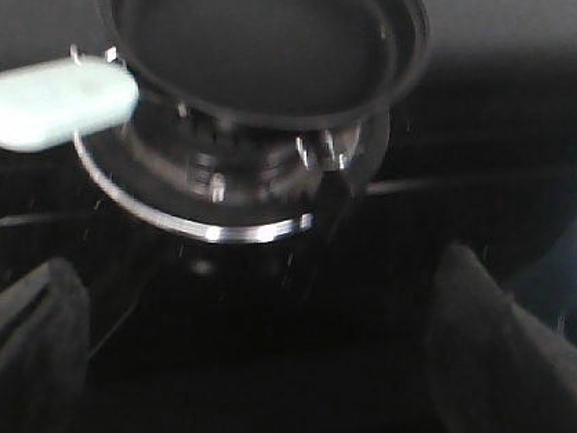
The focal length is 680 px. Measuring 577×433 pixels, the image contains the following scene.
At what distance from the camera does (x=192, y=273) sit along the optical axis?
13.28 inches

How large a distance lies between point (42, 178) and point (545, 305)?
0.891 feet

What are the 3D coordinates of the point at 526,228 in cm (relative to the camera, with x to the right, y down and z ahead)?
(13.4, 0.6, 38.9)

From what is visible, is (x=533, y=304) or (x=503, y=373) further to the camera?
(x=533, y=304)

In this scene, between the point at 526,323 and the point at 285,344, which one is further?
the point at 285,344

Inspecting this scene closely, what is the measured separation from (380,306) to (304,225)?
0.056 metres

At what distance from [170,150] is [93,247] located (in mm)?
62

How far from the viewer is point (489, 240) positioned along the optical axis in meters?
0.380

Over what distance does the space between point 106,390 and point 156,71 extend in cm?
14.5

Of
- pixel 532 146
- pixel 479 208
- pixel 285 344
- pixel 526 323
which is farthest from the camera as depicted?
pixel 532 146

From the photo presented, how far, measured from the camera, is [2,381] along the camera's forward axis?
0.272ft

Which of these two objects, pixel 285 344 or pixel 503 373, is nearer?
pixel 503 373

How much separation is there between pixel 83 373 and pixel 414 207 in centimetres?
29.5

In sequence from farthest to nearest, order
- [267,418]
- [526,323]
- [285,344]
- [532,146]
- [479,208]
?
[532,146] → [479,208] → [285,344] → [267,418] → [526,323]

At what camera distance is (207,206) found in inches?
13.47

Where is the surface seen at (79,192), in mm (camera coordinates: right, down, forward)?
(-109, -13, 351)

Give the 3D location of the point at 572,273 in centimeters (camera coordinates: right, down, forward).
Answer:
(15.4, 3.1, 37.7)

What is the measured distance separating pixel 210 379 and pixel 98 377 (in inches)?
1.93

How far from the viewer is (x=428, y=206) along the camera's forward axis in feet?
1.267

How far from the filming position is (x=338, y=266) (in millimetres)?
355

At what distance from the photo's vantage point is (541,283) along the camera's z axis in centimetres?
37.0

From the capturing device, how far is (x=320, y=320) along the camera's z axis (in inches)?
13.24

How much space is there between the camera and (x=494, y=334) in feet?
0.314
